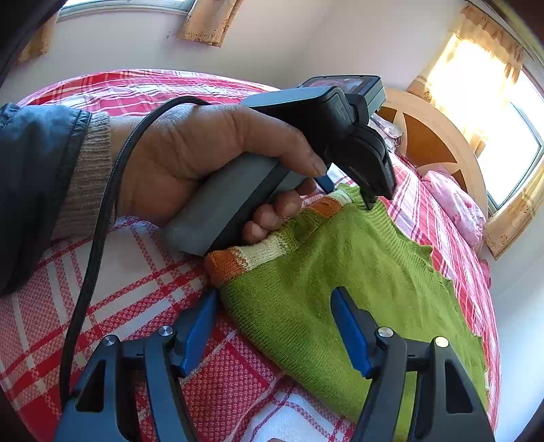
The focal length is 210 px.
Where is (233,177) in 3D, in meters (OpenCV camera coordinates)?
(-0.021, -0.029, 0.105)

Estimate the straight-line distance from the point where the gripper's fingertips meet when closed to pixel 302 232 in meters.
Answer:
0.047

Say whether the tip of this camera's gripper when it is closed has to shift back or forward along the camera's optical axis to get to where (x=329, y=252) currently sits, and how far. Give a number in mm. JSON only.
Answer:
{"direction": "forward", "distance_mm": 23}

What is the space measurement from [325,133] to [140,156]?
97 mm

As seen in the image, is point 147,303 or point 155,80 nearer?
point 147,303

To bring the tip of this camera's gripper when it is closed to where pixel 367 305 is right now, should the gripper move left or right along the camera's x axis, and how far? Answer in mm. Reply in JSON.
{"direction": "right", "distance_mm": 64}

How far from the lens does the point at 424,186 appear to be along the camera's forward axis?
3.246 ft

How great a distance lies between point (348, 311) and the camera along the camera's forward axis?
88 millimetres

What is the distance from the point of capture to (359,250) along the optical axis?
6.75 inches

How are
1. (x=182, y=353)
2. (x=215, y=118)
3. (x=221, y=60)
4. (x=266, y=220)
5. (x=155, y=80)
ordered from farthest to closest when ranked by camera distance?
(x=221, y=60), (x=155, y=80), (x=266, y=220), (x=215, y=118), (x=182, y=353)

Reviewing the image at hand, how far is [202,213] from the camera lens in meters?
0.103

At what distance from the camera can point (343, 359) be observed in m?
0.103

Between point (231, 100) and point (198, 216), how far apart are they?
1.296ft

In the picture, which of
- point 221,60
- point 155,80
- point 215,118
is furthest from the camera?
point 221,60

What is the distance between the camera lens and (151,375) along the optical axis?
46mm

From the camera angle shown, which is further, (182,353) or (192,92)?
(192,92)

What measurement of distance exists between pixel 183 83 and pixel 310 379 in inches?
21.49

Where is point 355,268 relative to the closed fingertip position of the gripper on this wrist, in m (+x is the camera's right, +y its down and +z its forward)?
(0.062, -0.009, 0.023)

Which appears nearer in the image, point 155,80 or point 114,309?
point 114,309

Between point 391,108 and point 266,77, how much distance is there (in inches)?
44.46

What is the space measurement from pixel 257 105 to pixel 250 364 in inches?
5.68

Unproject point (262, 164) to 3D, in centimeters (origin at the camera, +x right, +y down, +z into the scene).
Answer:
(-0.6, -3.9, 11.2)

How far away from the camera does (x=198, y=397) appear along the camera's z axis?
0.223ft

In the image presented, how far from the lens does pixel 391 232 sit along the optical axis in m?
0.242

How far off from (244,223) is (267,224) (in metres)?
0.014

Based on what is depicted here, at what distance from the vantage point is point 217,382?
7.8 cm

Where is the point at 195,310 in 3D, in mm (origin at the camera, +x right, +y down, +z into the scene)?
(-36, 35, 86)
